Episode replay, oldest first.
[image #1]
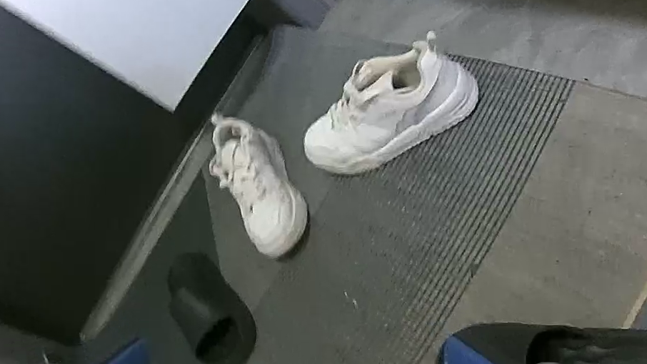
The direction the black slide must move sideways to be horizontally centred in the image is right.
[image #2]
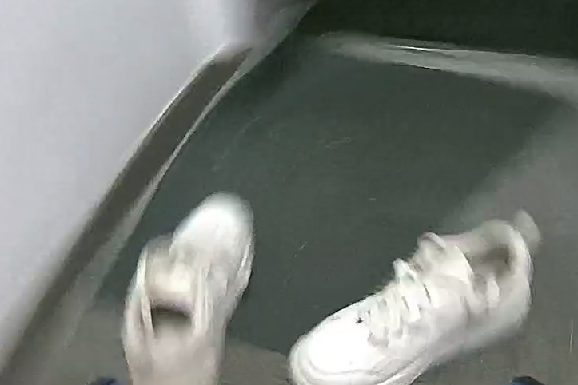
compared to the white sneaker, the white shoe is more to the right in this shot.
